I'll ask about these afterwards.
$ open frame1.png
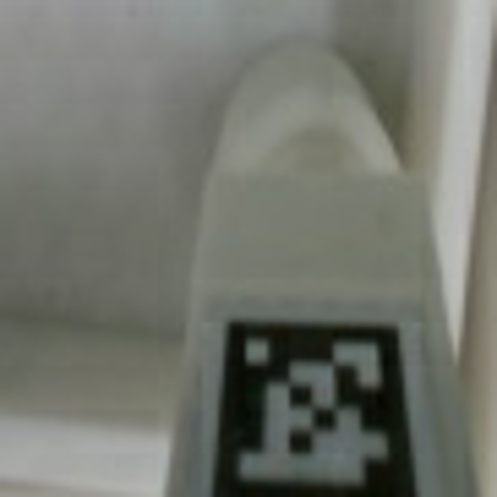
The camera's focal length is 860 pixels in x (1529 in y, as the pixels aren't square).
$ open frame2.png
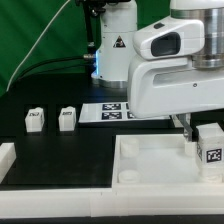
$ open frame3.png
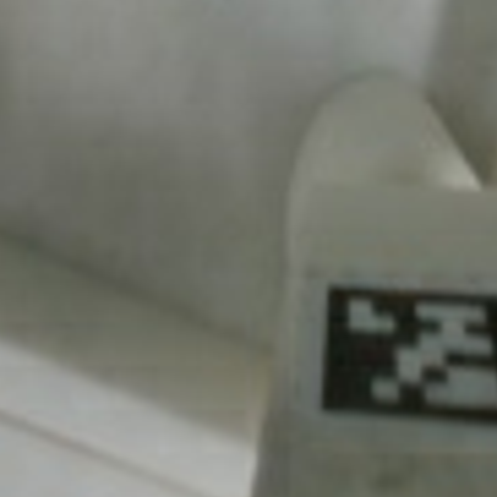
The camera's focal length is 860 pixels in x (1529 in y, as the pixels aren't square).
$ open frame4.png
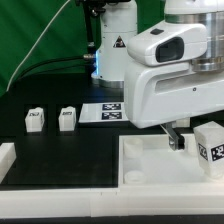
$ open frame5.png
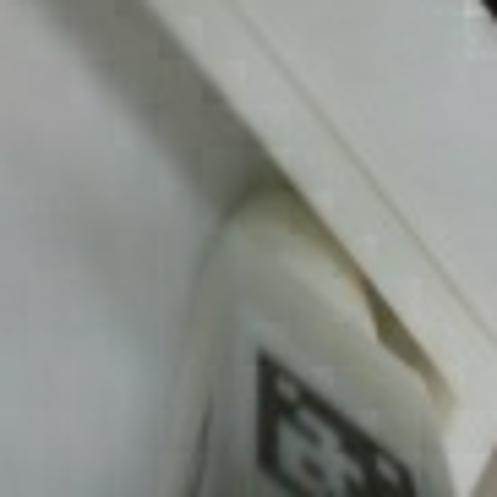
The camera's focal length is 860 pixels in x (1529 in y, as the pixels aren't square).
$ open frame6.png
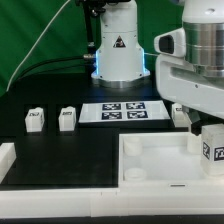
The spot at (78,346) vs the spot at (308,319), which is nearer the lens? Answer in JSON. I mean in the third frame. {"estimate": "spot at (308,319)"}
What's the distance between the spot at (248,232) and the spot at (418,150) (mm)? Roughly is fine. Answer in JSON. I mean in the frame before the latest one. {"estimate_mm": 31}
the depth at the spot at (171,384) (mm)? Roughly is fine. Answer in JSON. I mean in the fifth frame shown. {"estimate_mm": 153}
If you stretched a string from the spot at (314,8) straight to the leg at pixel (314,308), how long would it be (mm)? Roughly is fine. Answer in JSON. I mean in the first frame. {"estimate_mm": 73}
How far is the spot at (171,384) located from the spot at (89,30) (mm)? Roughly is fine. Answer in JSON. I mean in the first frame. {"estimate_mm": 39}
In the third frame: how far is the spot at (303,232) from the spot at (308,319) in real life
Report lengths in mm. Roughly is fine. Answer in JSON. {"estimate_mm": 17}
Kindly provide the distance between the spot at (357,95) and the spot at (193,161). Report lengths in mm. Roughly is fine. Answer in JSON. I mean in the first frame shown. {"estimate_mm": 33}
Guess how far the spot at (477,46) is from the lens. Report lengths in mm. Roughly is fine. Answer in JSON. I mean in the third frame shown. {"estimate_mm": 154}
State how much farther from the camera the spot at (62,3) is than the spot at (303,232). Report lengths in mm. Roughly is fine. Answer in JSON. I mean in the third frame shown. {"estimate_mm": 35}
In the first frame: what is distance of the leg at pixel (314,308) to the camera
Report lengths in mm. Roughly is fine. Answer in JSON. {"estimate_mm": 89}
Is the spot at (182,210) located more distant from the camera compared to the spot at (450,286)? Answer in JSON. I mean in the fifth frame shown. {"estimate": true}
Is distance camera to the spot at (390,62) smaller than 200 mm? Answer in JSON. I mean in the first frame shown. {"estimate": true}
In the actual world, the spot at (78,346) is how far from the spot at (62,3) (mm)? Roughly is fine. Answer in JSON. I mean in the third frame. {"estimate_mm": 35}
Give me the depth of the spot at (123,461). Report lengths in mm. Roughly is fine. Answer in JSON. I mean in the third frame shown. {"estimate_mm": 136}
